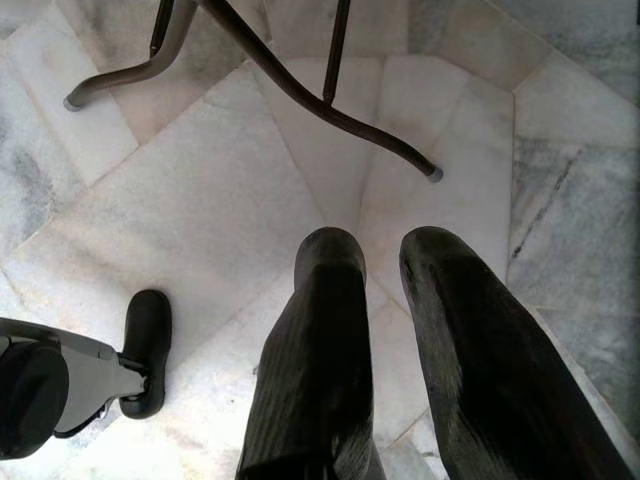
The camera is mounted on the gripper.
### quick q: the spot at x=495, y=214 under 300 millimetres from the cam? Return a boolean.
false

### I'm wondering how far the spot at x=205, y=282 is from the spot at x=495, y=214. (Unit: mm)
about 490 millimetres

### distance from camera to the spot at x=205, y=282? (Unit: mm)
about 640 millimetres

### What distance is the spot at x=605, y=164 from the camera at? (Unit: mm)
about 702 millimetres

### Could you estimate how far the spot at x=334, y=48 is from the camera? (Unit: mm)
about 586 millimetres

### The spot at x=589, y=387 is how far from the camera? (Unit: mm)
about 662 millimetres

